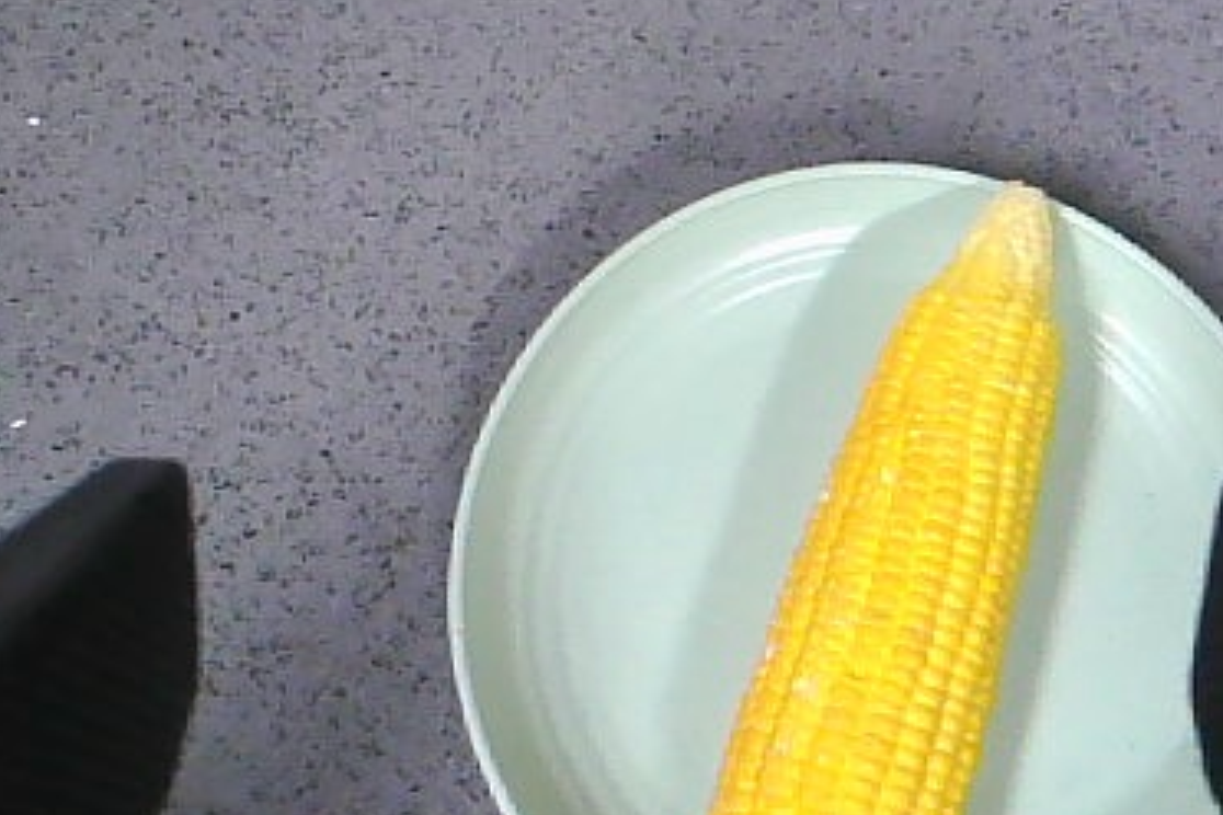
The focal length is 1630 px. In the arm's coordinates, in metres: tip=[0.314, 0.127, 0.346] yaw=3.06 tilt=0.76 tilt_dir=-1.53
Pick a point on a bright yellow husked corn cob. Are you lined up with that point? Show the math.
Bright yellow husked corn cob: at (856, 741)
Going straight down, the gripper lands at: (817, 743)
Gap right in the picture: about 0.008 m
Gap up in the picture: about 0.001 m
Picture right, in the arm's axes = (cos(yaw), sin(yaw)) = (cos(3.06), sin(3.06)) = (-0.997, 0.082)
Picture up, in the arm's axes = (-sin(yaw), cos(yaw)) = (-0.082, -0.997)
Move = gap right * picture right + gap up * picture up = 0.008 * (-0.997, 0.082) + 0.001 * (-0.082, -0.997) = (-0.008, 0.000) m
Target = tip + move = (0.314, 0.127) + (-0.008, 0.000) = (0.306, 0.127) m
Distance to move = sqrt((-0.008)^2 + 0.000^2) = 0.008 m
Lined up (within 0.02 m)? 0.008 < 0.02, so yes
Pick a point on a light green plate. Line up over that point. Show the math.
Light green plate: at (665, 425)
Going straight down, the gripper lands at: (817, 743)
Gap right in the picture: about -0.037 m
Gap up in the picture: about 0.076 m
Picture right, in the arm's axes = (cos(yaw), sin(yaw)) = (cos(3.06), sin(3.06)) = (-0.997, 0.082)
Picture up, in the arm's axes = (-sin(yaw), cos(yaw)) = (-0.082, -0.997)
Move = gap right * picture right + gap up * picture up = -0.037 * (-0.997, 0.082) + 0.076 * (-0.082, -0.997) = (0.031, -0.079) m
Target = tip + move = (0.314, 0.127) + (0.031, -0.079) = (0.345, 0.048) m
Distance to move = sqrt(0.031^2 + (-0.079)^2) = 0.085 m
Already lined up (within 0.02 m)? 0.085 >= 0.02, so no
